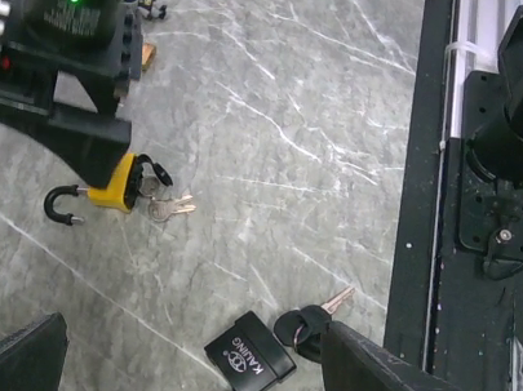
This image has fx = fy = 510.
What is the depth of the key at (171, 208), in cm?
44.6
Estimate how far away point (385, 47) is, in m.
0.521
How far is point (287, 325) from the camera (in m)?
0.389
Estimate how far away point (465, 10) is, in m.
0.540
